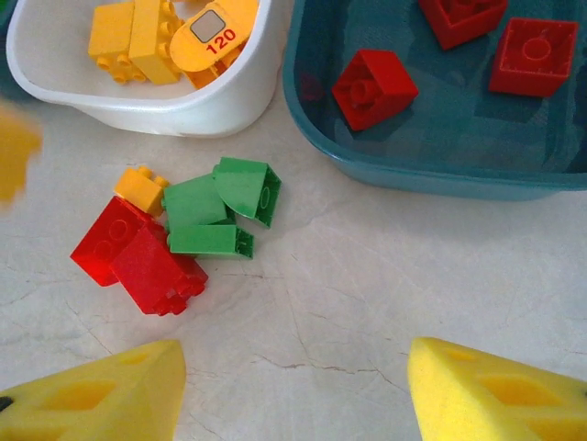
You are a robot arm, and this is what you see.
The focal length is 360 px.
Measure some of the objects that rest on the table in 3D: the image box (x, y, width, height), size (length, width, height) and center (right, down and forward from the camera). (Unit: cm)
green toy block: [213, 157, 69, 71]; [3.1, 3.1, 3.2]; [-2.8, -1.6, 21.3] cm
green toy block: [168, 224, 86, 35]; [4.3, 1.7, 3.1]; [-4.5, 1.4, 21.0] cm

